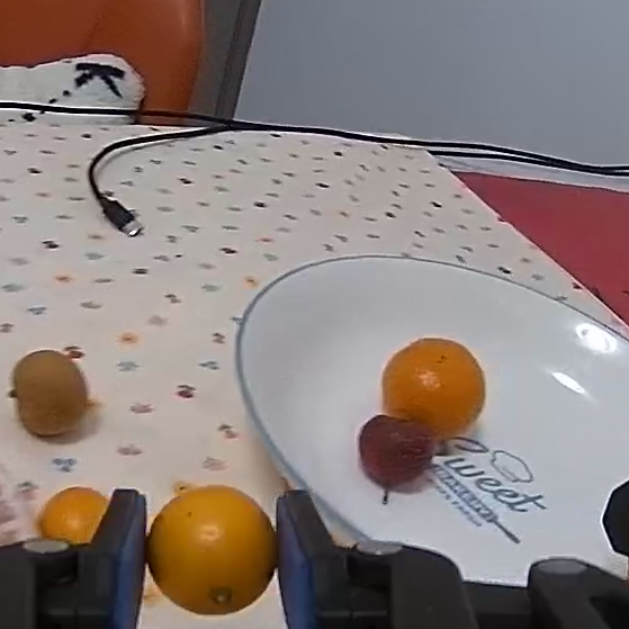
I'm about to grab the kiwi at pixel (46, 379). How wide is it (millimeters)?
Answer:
24mm
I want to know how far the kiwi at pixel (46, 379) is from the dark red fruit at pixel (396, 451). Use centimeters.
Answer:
11.7cm
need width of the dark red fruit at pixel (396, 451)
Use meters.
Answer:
0.025m
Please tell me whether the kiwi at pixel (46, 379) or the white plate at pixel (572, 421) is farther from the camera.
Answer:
the white plate
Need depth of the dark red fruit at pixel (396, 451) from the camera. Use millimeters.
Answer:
271mm
